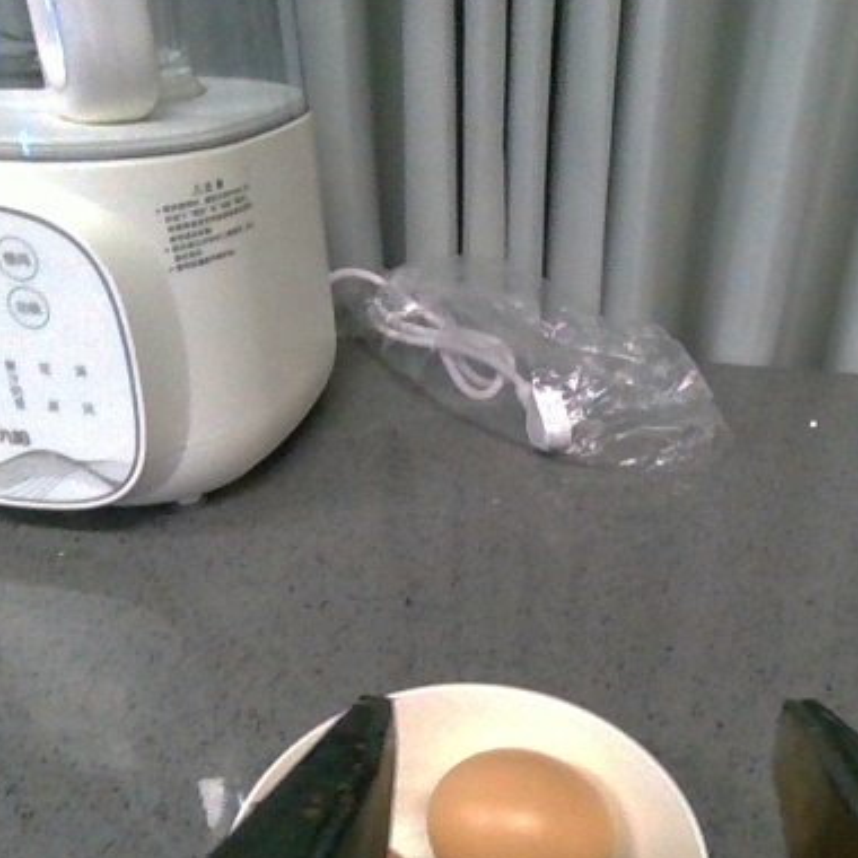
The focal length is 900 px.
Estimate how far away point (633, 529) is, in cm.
43.8
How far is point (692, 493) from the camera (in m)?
0.468
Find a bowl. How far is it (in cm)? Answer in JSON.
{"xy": [448, 723], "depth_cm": 26.8}
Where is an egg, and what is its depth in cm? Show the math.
Position in the image: (520, 820)
Endpoints: (432, 842), (603, 799)
Apparent size = sqrt((603 - 432)^2 + (842 - 799)^2) = 176 px
Physical size ≈ 4.8 cm
Depth = focal length * physical size / apparent size = 900 * 4.8 / 176 = 24.5 cm
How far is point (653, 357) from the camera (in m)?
0.487
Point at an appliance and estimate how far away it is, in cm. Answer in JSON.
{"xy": [53, 240], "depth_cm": 32.9}
